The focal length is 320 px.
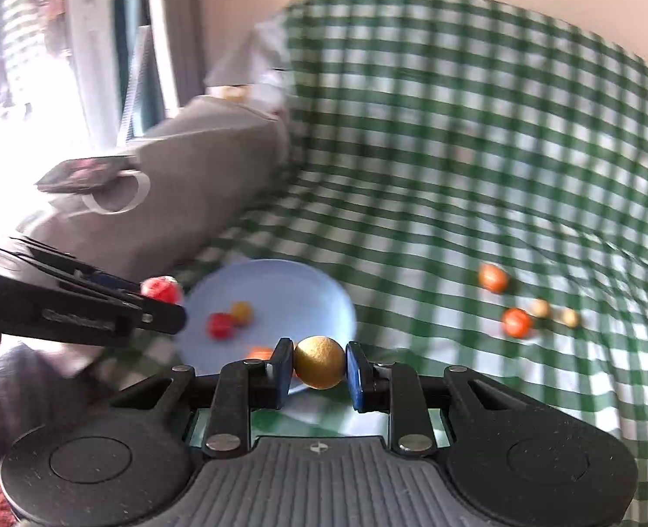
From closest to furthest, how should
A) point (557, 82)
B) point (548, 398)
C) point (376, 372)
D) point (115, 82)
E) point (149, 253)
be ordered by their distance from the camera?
1. point (376, 372)
2. point (548, 398)
3. point (149, 253)
4. point (557, 82)
5. point (115, 82)

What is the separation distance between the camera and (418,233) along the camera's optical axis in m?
0.511

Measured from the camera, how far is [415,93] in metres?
0.560

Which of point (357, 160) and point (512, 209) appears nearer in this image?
point (512, 209)

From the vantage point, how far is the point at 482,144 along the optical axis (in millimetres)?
556

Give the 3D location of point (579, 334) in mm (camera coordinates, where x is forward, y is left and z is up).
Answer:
(347, -362, -97)

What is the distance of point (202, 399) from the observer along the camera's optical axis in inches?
3.32

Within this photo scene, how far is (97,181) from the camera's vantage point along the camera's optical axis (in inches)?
12.34

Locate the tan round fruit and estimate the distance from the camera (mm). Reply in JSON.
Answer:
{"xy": [320, 362], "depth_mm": 124}

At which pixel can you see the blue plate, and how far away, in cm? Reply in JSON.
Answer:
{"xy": [280, 285], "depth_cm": 40.9}

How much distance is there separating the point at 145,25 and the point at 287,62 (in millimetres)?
397

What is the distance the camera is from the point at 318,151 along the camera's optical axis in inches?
26.79

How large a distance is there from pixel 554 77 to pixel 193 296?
0.725m

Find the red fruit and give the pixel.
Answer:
(162,288)

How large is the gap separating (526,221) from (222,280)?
545 mm

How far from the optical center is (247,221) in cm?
53.1

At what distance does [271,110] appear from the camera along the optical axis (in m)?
0.573

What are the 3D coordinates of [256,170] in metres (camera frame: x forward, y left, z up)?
(0.556, 0.120, 0.165)

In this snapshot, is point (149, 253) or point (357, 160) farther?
point (357, 160)

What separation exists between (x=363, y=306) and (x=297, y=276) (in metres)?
0.091
